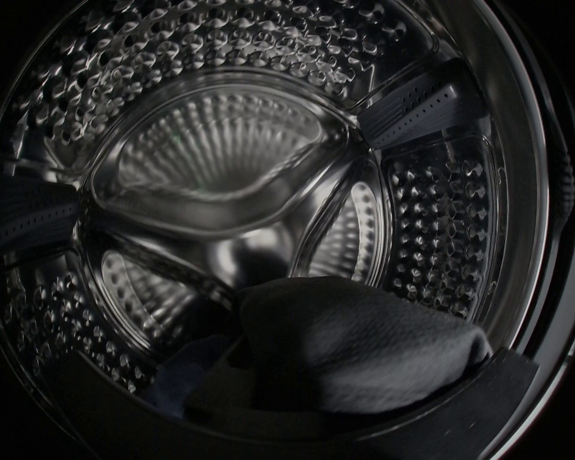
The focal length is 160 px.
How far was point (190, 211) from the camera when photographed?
148 mm

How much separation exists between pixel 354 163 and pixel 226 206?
200 mm

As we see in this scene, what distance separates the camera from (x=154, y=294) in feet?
0.457

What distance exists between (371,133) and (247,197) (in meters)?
0.187

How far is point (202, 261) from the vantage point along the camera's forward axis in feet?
0.517

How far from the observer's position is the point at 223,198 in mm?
158

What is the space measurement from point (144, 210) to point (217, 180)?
92 millimetres

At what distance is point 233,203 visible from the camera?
0.158 meters

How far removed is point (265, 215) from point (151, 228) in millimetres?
130

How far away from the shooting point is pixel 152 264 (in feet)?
0.460

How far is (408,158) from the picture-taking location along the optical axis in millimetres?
191

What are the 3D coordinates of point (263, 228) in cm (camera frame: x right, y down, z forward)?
(-2.6, -0.1, 16.7)

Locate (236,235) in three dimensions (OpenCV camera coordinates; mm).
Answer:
(-55, 6, 161)

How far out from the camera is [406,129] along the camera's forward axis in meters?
0.133

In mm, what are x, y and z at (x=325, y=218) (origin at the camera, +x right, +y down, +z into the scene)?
(50, -15, 200)

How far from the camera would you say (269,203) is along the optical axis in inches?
6.66

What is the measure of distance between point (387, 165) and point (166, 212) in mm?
332
